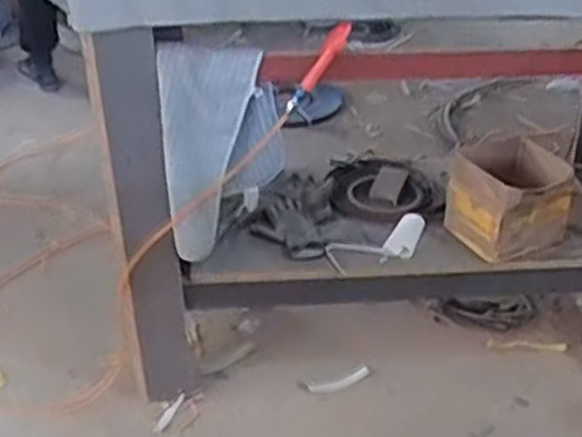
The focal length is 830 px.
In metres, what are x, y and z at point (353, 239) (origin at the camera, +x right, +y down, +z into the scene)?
(0.122, 0.042, 1.613)

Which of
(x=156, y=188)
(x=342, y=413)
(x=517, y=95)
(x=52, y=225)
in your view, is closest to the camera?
(x=156, y=188)

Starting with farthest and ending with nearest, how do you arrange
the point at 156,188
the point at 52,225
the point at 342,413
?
the point at 52,225
the point at 342,413
the point at 156,188

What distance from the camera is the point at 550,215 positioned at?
4.970 ft

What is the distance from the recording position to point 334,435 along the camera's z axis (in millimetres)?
1642

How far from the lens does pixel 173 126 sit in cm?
140.2

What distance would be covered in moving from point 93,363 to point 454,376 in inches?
30.24

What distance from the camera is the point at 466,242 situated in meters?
1.584

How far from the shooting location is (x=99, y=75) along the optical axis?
1373mm

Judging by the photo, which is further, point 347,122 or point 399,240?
point 347,122

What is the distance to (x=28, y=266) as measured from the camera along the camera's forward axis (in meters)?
2.105

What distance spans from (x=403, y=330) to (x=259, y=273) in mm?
412

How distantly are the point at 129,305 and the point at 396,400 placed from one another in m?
0.572

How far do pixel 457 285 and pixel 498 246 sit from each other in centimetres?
38.3

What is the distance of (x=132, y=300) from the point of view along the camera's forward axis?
1596 millimetres

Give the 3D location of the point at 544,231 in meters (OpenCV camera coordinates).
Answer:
(0.483, 0.025, 1.541)

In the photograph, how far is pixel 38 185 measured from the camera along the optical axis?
7.714ft

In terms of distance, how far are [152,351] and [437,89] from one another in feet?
4.340

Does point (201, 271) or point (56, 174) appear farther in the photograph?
point (56, 174)

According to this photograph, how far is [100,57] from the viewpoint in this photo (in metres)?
1.354

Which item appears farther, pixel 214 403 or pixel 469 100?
pixel 469 100

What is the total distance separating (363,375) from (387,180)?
1.388 feet

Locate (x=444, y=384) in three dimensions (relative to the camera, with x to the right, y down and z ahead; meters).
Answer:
(0.319, 0.348, 1.696)
